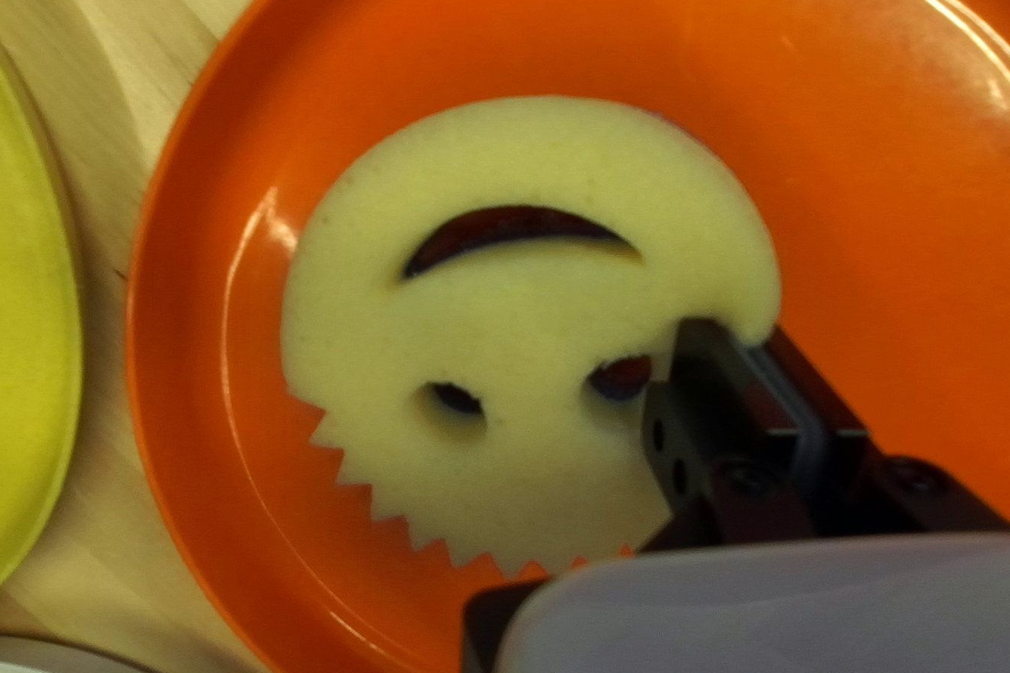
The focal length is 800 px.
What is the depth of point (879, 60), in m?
0.172
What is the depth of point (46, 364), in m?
0.226
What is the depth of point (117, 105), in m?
0.200
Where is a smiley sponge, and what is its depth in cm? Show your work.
Location: (525, 314)
Edges: (404, 520), (633, 108)
Size in pixels = sqrt((633 - 404)**2 + (520 - 108)**2) = 471 px
Real size ~ 10.1 cm
Depth = focal length * real size / size in pixels = 800 * 10.1 / 471 = 17.2 cm
